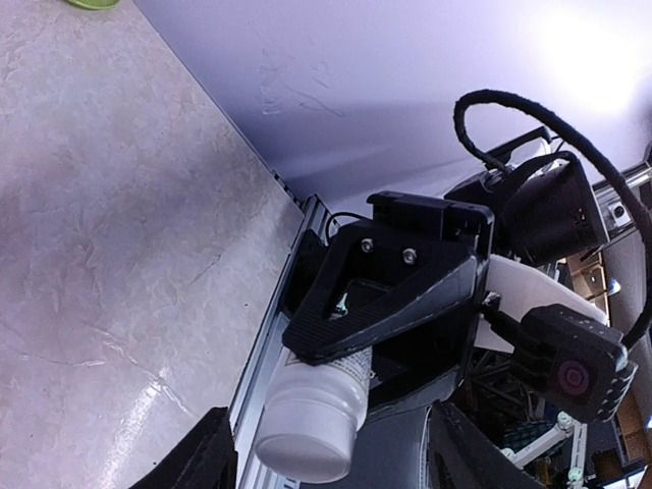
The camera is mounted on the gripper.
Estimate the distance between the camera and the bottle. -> 3.7 in
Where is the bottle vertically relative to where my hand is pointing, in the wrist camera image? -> Up 0.2 in
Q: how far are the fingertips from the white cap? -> 0.5 in
